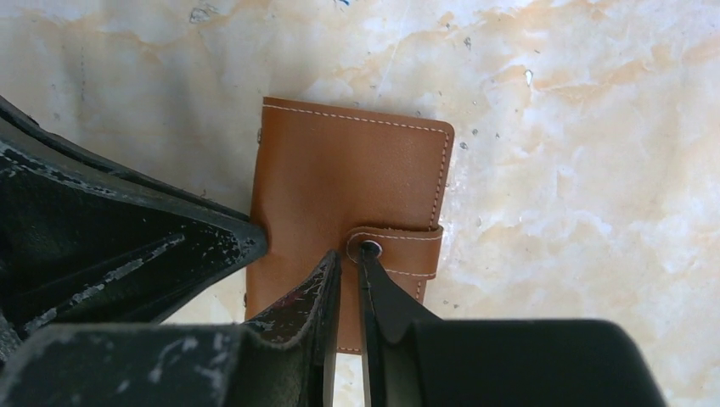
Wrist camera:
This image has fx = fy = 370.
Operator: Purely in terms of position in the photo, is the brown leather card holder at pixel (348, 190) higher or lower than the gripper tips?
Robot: higher
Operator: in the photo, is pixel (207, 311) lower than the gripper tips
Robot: yes
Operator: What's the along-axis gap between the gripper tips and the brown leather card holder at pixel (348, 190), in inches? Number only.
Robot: 0.8
